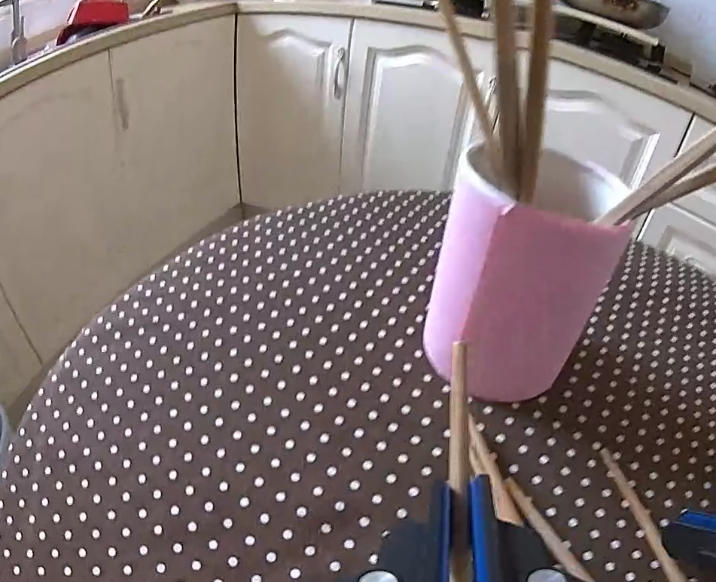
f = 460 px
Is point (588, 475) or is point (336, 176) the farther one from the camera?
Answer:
point (336, 176)
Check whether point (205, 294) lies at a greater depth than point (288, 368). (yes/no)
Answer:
yes
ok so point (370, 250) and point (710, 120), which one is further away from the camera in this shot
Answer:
point (710, 120)
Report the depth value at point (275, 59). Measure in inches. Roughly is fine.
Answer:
43 inches
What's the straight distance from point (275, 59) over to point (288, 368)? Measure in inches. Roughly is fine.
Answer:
44 inches
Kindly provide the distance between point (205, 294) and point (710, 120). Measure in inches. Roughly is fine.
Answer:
38 inches
